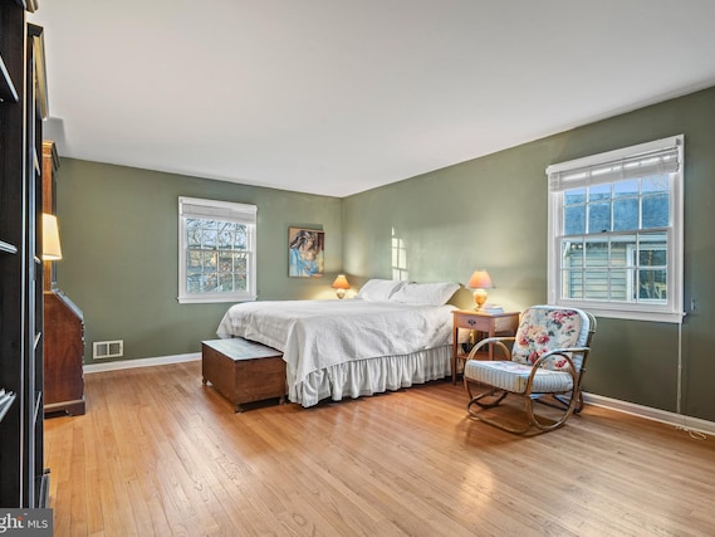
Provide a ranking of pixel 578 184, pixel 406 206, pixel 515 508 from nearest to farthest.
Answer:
pixel 515 508 < pixel 578 184 < pixel 406 206

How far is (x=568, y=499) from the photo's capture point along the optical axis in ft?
6.63

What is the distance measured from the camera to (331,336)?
140 inches

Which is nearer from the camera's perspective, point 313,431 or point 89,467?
point 89,467

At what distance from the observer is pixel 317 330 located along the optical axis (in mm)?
3480

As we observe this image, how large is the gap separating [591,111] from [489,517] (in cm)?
314

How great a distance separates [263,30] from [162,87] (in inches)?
43.4

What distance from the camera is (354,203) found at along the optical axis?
262 inches

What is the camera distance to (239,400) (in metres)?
3.35

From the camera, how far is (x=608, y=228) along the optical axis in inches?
138

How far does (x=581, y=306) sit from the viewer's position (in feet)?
12.0

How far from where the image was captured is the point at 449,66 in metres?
2.60

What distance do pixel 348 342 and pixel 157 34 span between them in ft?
8.62

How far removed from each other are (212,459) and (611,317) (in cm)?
331

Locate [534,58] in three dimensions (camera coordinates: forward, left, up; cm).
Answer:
(248, -111, 131)

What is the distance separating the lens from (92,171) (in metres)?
4.82

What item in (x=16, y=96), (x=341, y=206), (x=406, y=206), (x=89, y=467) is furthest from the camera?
(x=341, y=206)

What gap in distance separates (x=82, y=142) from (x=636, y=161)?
5.18 m

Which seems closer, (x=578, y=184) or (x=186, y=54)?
(x=186, y=54)

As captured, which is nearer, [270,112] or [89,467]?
[89,467]

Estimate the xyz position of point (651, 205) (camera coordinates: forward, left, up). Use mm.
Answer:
(3218, -2405, 514)

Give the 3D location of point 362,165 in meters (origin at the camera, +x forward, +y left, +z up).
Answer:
(4.96, -0.07, 1.27)

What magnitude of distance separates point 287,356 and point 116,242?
2.94 meters
